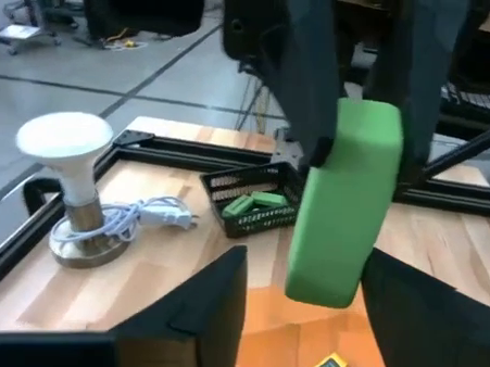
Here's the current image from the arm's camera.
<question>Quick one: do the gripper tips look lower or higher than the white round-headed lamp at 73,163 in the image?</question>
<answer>lower</answer>
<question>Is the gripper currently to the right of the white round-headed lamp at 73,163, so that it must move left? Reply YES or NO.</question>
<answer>YES</answer>
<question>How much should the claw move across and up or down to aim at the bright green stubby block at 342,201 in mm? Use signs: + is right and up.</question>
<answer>(+8, +24)</answer>
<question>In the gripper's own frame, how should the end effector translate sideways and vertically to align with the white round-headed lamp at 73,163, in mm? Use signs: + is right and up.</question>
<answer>(-223, -36)</answer>
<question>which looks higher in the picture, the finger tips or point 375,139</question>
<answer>point 375,139</answer>
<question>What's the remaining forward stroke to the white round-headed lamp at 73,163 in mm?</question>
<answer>266</answer>
